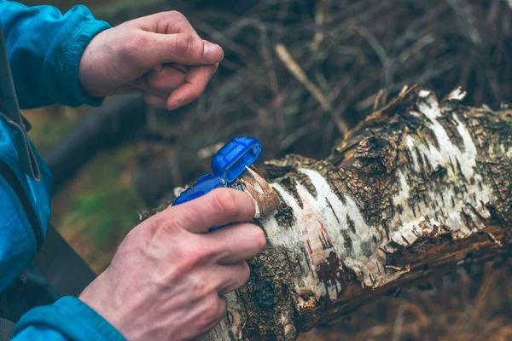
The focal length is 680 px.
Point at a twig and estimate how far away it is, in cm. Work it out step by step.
Location: (309, 85)
Endpoints: (276, 45), (346, 131)
Span in the image = sqrt((346 - 276)^2 + (131 - 45)^2) = 111 px
True span ≈ 14.0 cm
Distance from the camera = focal length * true span / span in the image = 680 * 14.0 / 111 = 85.8 cm
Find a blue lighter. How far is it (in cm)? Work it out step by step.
Location: (224, 168)
Endpoints: (173, 205), (258, 141)
Span in the image = sqrt((258 - 173)^2 + (205 - 141)^2) = 106 px
True span ≈ 7.2 cm
Distance from the camera = focal length * true span / span in the image = 680 * 7.2 / 106 = 46.2 cm
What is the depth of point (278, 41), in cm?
90.1
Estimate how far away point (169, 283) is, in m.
0.420
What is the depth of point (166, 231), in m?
0.426
